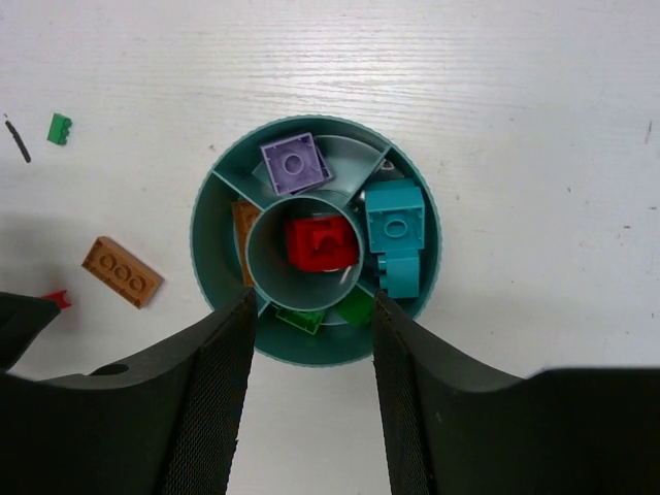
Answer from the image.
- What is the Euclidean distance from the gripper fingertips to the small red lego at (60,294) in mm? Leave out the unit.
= 323
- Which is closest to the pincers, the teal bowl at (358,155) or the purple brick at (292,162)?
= purple brick
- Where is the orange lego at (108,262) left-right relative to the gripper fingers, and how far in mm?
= left by 187
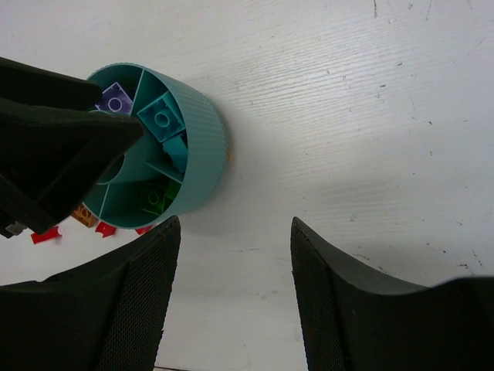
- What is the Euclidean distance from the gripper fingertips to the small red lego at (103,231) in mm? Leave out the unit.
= 316
